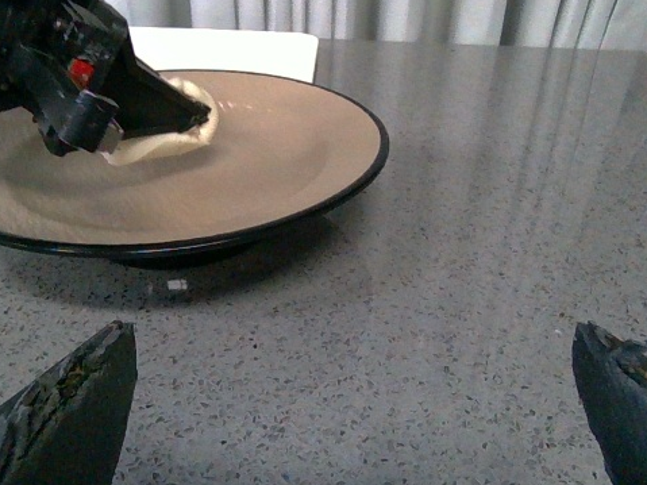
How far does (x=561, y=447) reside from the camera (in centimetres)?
18.4

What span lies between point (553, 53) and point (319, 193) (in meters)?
0.55

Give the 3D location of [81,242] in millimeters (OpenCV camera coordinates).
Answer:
(-86, 0, 186)

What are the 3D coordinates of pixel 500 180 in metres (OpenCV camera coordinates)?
(0.115, -0.041, 0.355)

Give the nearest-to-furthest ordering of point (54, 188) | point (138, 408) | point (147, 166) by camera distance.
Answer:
1. point (138, 408)
2. point (54, 188)
3. point (147, 166)

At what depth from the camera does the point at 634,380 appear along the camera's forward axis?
0.282 feet

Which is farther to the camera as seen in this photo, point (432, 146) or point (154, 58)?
point (154, 58)

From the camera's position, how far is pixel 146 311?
0.23m

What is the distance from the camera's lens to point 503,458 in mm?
179

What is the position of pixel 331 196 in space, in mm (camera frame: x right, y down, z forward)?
(3, -19, 221)

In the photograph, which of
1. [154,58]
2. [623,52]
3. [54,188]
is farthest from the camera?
[623,52]

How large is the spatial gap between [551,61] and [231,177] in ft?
1.59

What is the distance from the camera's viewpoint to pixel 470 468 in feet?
0.58

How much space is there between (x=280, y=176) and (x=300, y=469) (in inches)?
6.51

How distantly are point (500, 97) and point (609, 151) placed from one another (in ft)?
0.43

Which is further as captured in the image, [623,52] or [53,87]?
[623,52]

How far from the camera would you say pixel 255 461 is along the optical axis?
17.4 centimetres

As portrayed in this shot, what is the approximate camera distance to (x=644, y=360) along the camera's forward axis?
0.09m

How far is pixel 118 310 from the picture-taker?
0.23 m

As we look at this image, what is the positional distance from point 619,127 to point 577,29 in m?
0.30

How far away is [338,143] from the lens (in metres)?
0.29

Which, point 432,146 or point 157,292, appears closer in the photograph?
point 157,292

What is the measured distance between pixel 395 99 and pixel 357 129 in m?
0.21
